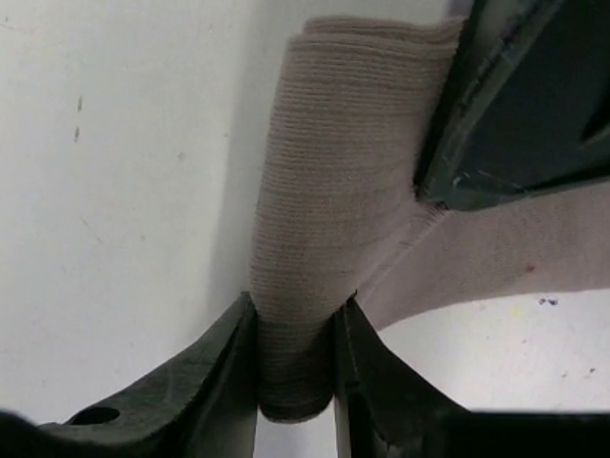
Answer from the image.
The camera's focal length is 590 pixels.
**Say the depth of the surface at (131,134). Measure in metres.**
0.155

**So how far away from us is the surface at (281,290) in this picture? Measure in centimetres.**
12.2

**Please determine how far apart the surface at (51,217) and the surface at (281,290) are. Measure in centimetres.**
7.6

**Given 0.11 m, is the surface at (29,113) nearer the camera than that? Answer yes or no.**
No.

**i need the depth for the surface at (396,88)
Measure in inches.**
4.3

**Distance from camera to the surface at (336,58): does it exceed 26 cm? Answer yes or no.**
No.

